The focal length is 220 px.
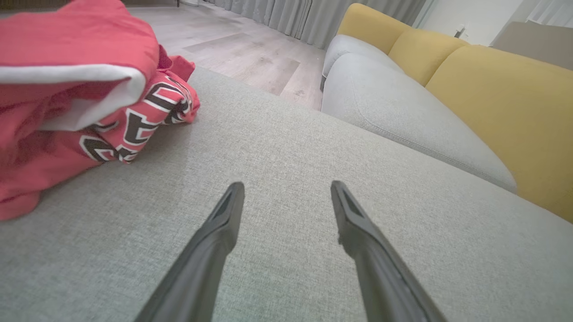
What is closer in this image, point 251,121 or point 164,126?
point 164,126

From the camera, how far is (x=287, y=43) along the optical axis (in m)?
2.698

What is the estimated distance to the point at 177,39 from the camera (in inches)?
59.89

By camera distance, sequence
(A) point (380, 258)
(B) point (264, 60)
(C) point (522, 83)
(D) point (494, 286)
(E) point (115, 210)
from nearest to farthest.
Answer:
(A) point (380, 258)
(E) point (115, 210)
(D) point (494, 286)
(C) point (522, 83)
(B) point (264, 60)

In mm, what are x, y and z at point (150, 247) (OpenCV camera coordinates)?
(-85, 48, 134)

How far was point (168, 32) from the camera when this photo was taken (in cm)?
156.7

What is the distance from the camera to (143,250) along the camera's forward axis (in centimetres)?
13.2

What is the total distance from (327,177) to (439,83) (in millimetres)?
1473

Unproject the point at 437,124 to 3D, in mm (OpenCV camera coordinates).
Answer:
(457, -142, 653)

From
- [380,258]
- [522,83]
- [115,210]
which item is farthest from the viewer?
[522,83]

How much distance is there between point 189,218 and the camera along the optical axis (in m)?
0.154

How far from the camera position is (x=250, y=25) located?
278.7 cm

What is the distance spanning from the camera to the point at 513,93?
31.13 inches

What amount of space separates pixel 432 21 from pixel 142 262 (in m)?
3.372

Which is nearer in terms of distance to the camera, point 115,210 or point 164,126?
point 115,210

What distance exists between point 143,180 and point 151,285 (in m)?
0.078

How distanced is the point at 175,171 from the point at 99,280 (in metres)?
0.089

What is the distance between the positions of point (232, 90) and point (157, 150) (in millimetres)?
180

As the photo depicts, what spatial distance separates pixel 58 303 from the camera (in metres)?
0.103

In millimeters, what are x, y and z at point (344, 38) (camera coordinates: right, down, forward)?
(546, -1246, 2032)

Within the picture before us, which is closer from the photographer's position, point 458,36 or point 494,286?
point 494,286

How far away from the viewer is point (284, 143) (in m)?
0.257

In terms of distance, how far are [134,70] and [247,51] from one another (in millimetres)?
2007
